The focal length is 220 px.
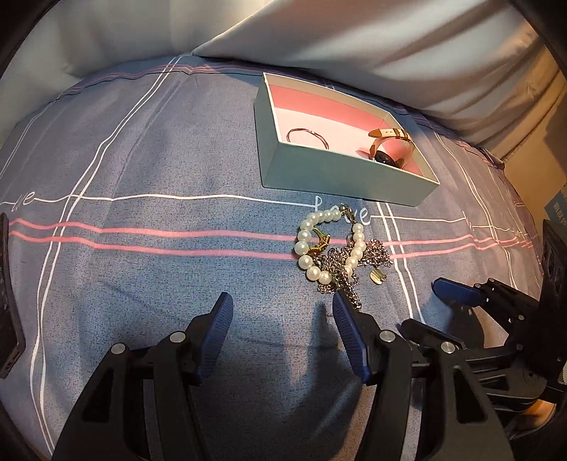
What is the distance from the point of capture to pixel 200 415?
8.4 cm

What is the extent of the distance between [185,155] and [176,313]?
139mm

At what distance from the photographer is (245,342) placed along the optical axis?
11.4 cm

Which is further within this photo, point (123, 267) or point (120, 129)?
point (120, 129)

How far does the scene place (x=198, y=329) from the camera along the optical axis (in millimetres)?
81

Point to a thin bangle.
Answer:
(306, 136)

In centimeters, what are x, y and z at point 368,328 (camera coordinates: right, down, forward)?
(3.7, 3.9, 8.3)

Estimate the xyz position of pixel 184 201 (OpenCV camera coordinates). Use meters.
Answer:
(-0.076, -0.029, 0.154)

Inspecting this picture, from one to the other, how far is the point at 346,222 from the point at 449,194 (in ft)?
0.781

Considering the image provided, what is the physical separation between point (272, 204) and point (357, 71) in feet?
1.066

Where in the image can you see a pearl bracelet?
(321, 244)

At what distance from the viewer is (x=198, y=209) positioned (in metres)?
0.153

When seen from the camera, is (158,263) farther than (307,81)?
No

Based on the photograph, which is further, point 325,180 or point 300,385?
point 325,180

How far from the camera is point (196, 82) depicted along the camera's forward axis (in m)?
0.256

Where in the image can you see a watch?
[386, 145]

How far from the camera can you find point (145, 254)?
126 millimetres

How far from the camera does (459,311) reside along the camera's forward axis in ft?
0.556

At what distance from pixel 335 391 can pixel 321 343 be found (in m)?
0.034

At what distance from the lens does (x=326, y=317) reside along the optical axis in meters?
0.135

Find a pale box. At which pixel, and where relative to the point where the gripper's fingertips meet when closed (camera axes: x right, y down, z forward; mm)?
[340, 178], offset (50, -88, 49)
